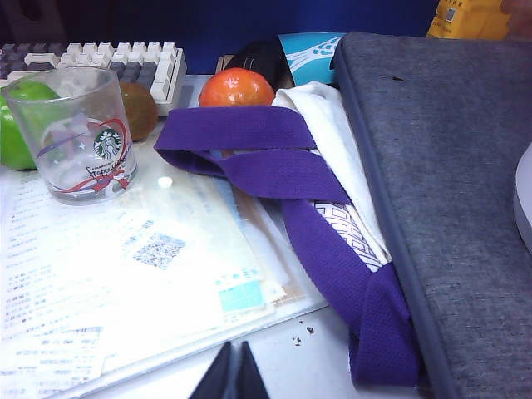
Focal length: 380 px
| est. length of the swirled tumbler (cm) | 11 |
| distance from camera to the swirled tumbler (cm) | 27 |
